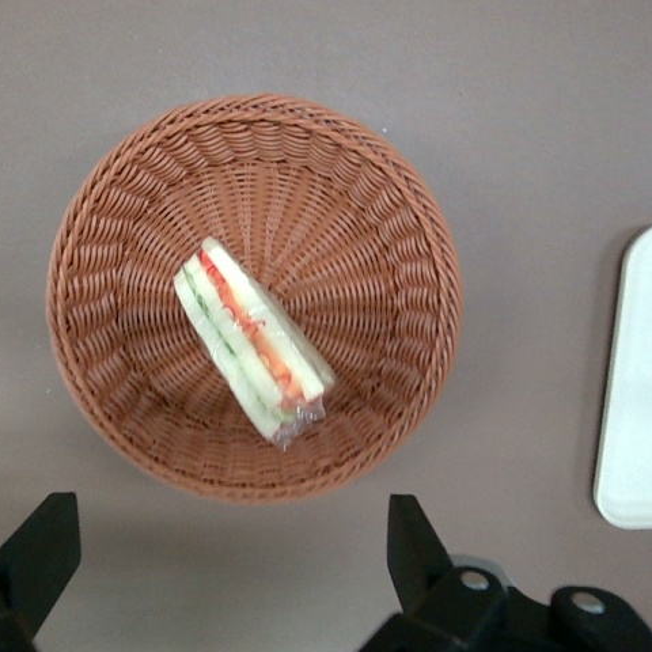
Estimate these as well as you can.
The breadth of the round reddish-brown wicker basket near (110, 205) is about 288 mm.
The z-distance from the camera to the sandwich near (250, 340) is 336 mm.
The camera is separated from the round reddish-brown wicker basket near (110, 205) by 368 mm.
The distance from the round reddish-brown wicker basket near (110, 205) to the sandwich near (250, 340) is 141 mm.
